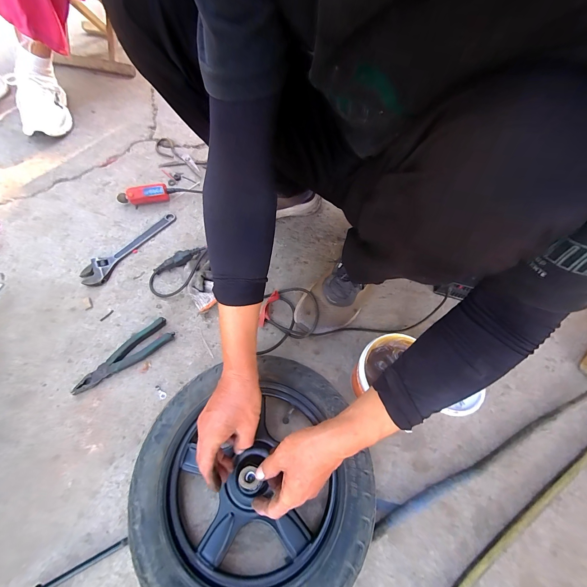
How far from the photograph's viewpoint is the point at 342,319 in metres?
0.524

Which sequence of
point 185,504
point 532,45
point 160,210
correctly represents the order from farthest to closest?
point 160,210 → point 185,504 → point 532,45

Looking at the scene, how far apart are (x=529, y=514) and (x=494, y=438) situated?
4.25 inches

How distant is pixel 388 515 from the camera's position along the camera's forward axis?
41.5 centimetres

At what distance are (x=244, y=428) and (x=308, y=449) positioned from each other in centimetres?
8.2

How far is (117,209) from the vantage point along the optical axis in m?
0.664

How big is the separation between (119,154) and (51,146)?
7.01 inches

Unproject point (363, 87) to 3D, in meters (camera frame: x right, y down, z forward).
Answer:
(0.063, -0.187, 0.242)

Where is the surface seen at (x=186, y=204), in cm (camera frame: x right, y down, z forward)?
(-27.9, -23.2, 69.7)

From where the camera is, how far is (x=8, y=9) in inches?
22.29

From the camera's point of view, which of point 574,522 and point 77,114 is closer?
point 574,522

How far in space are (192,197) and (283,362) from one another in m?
0.516

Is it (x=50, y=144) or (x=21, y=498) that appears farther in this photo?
(x=50, y=144)

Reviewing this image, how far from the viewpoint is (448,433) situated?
1.549 feet

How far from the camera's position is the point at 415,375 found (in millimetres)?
285

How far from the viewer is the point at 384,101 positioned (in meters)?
0.245

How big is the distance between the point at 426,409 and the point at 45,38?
1.048 metres

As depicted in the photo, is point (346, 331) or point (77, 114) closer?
point (346, 331)

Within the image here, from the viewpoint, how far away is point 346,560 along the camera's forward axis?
345mm

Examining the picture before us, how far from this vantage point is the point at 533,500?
0.431m

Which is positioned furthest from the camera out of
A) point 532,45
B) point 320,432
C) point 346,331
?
point 346,331

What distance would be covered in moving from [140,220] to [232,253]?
463 millimetres

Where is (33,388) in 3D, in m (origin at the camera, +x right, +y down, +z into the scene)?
(-0.466, 0.170, 0.478)
